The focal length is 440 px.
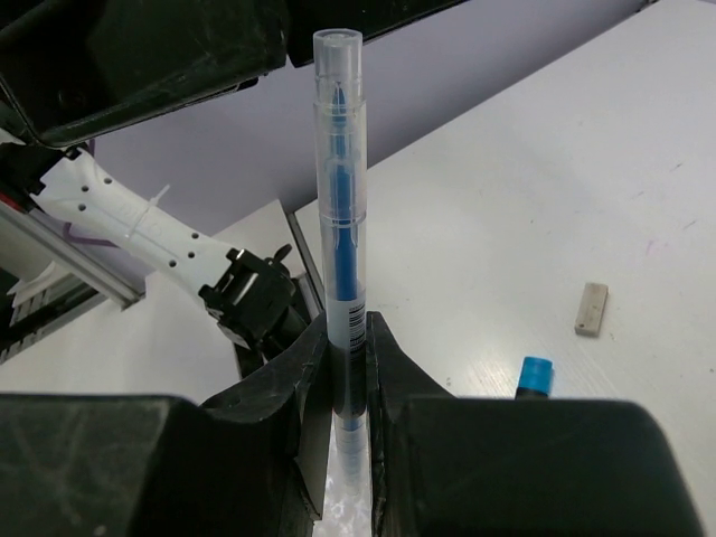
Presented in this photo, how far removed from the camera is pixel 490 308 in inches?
18.77

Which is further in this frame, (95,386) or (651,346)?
(95,386)

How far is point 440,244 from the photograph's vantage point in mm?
559

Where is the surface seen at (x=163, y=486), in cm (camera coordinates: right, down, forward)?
(-1.7, 1.8, 3.5)

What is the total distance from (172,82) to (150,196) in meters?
0.655

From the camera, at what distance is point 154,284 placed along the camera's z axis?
742 mm

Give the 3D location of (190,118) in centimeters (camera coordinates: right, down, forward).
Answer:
(-25.0, -20.8, 61.7)

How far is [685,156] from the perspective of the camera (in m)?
0.500

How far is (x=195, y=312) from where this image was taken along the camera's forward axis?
2.161ft

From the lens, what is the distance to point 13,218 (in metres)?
0.591

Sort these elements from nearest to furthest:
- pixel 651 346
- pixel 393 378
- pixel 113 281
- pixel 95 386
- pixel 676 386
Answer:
pixel 393 378
pixel 676 386
pixel 651 346
pixel 95 386
pixel 113 281

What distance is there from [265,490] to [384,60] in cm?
69.3

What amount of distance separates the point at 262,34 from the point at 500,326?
17.02 inches

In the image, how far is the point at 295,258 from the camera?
0.640 meters

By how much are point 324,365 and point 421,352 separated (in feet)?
1.246

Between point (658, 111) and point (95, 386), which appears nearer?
point (658, 111)

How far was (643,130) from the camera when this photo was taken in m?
0.545

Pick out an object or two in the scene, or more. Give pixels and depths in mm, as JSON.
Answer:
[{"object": "light-blue pen", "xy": [339, 201], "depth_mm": 89}]
